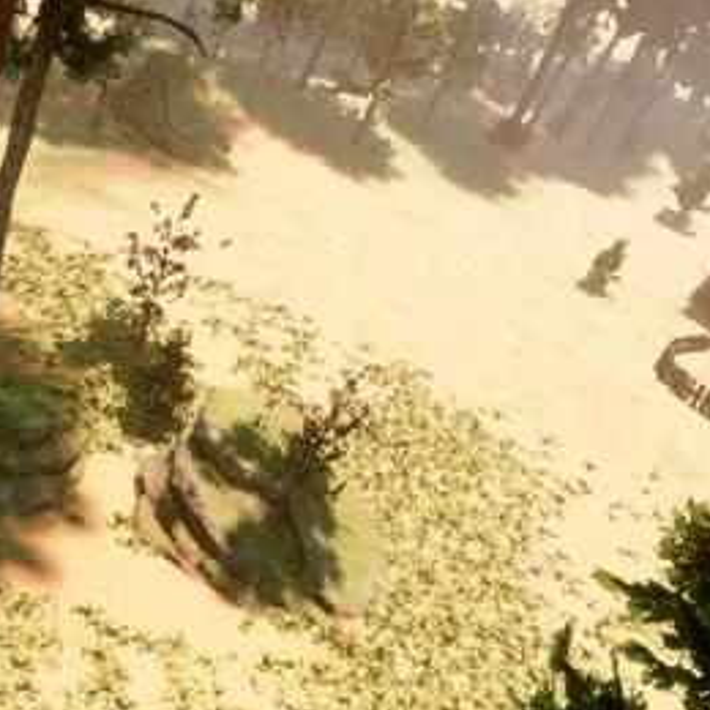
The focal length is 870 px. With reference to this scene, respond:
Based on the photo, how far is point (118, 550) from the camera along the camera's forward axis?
2286cm

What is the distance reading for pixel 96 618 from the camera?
66.8 feet

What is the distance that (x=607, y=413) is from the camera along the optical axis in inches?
1654

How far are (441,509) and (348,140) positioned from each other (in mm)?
42239

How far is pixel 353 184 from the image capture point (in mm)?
62432

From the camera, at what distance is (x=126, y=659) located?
1983 centimetres

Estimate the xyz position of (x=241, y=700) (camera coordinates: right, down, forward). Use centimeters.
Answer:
(-275, 827, 2054)

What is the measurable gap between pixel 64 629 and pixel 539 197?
205 feet

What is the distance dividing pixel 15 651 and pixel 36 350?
13.2m

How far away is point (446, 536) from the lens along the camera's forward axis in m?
30.0

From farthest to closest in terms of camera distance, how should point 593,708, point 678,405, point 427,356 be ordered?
1. point 678,405
2. point 427,356
3. point 593,708

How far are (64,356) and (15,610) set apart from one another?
1208cm

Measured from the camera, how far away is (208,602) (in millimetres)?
22812

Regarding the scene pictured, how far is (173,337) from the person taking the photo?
26570 mm

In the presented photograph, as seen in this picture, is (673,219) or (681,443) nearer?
(681,443)

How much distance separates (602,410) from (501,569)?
47.8ft

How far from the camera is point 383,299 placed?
151 feet

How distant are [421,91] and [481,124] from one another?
6.33m

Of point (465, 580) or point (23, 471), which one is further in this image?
point (465, 580)

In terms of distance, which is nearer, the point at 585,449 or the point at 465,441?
the point at 465,441

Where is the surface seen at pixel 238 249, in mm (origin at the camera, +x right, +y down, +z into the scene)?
(-6028, -5260, 44091)

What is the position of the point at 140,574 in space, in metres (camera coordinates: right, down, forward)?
(-5.72, 5.89, 22.48)

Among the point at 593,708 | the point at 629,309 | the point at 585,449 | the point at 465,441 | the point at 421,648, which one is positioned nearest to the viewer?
the point at 593,708
